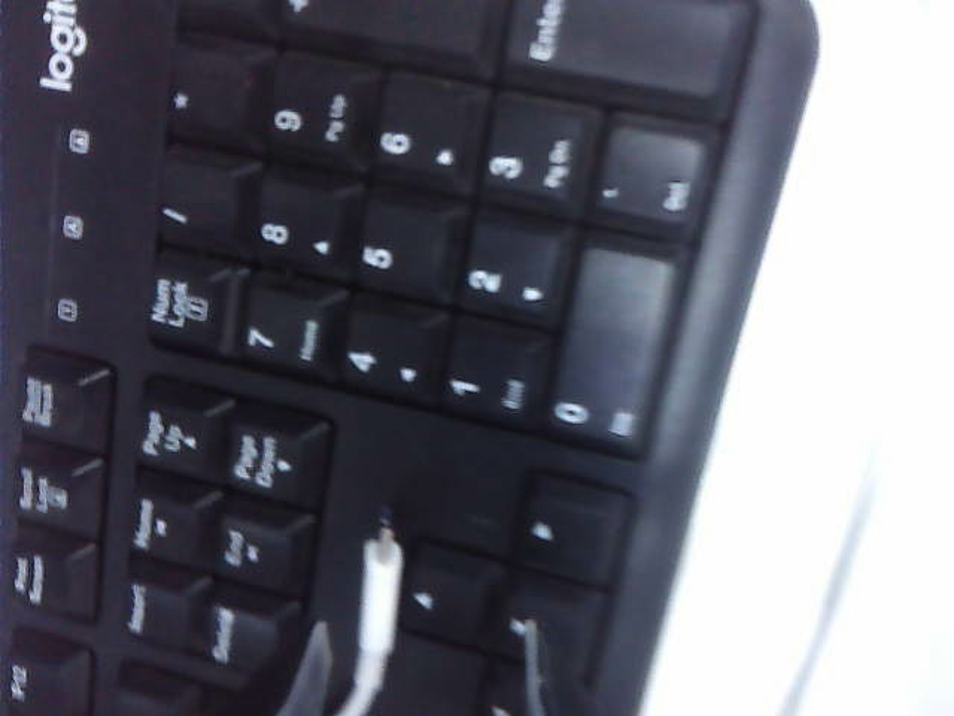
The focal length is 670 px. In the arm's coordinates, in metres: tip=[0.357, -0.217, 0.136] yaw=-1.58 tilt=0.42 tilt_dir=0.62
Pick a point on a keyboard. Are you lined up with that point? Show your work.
Keyboard: pixel (449, 223)
Spot straight below the gripper: (479, 542)
Error right in the picture ≈ -0.006 m
Error up in the picture ≈ 0.057 m
Picture right, in the arm's axes = (cos(yaw), sin(yaw)) = (cos(-1.58), sin(-1.58)) = (-0.009, -1.000)
Picture up, in the arm's axes = (-sin(yaw), cos(yaw)) = (1.000, -0.009)
Move = error right * picture right + error up * picture up = -0.006 * (-0.009, -1.000) + 0.057 * (1.000, -0.009) = (0.057, 0.005) m
Goal = tip + move = (0.357, -0.217) + (0.057, 0.005) = (0.414, -0.212) m
Length of the move = sqrt(0.057^2 + 0.005^2) = 0.057 m
Lined up (within 0.02 m)? 0.057 >= 0.02, so no
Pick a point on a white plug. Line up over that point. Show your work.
White plug: pixel (379, 589)
Spot straight below the gripper: (479, 542)
Error right in the picture ≈ -0.015 m
Error up in the picture ≈ -0.006 m
Picture right, in the arm's axes = (cos(yaw), sin(yaw)) = (cos(-1.58), sin(-1.58)) = (-0.009, -1.000)
Picture up, in the arm's axes = (-sin(yaw), cos(yaw)) = (1.000, -0.009)
Move = error right * picture right + error up * picture up = -0.015 * (-0.009, -1.000) + (-0.006) * (1.000, -0.009) = (-0.006, 0.015) m
Goal = tip + move = (0.357, -0.217) + (-0.006, 0.015) = (0.351, -0.202) m
Length of the move = sqrt((-0.006)^2 + 0.015^2) = 0.016 m
Lined up already (within 0.02 m)? 0.016 < 0.02, so yes
